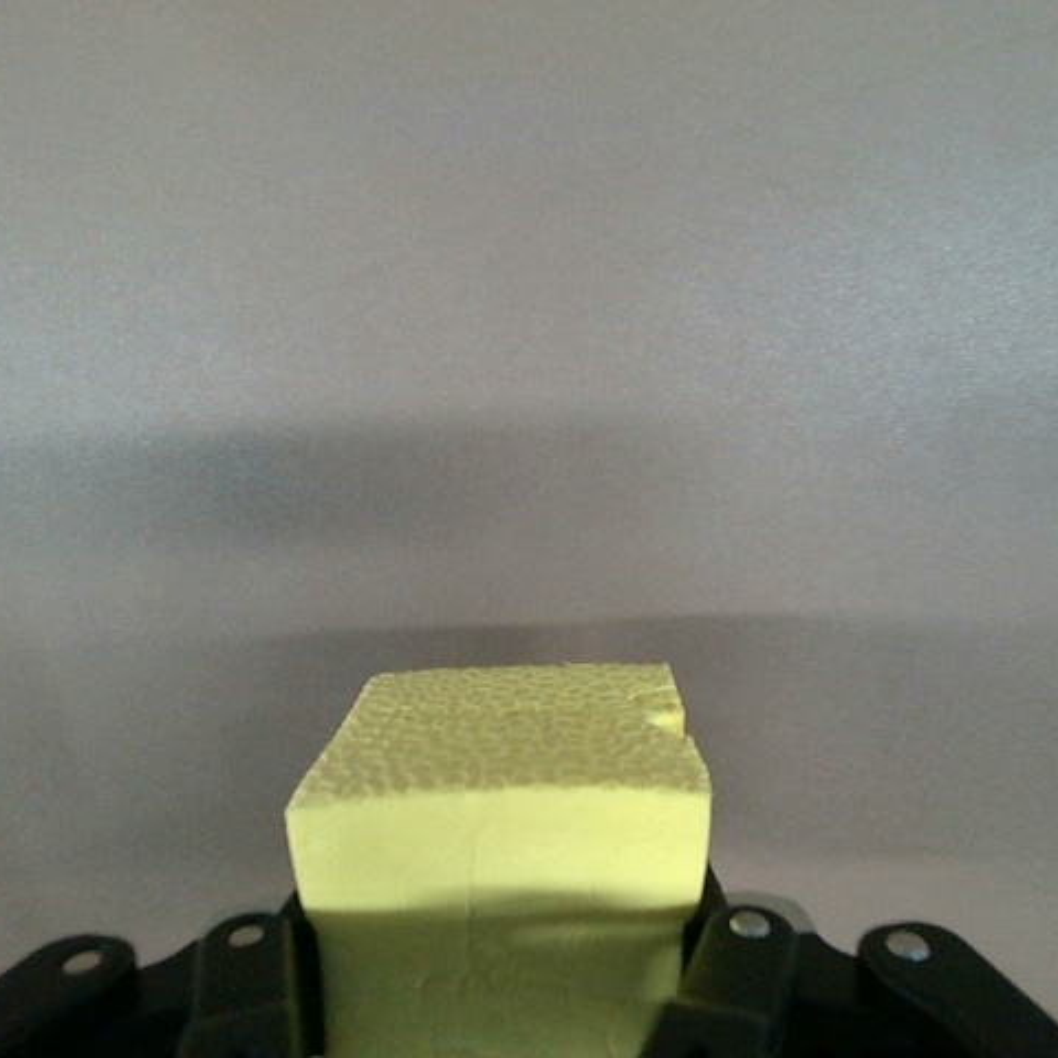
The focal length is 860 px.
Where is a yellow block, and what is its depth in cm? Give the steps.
Location: (499, 825)
Edges: (294, 861), (706, 861)
Apparent size = 706 - 294 = 412 px
True size ~ 5.7 cm
Depth = focal length * true size / apparent size = 860 * 5.7 / 412 = 11.9 cm
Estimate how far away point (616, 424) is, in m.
0.220
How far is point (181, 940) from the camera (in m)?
0.250
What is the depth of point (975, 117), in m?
0.203
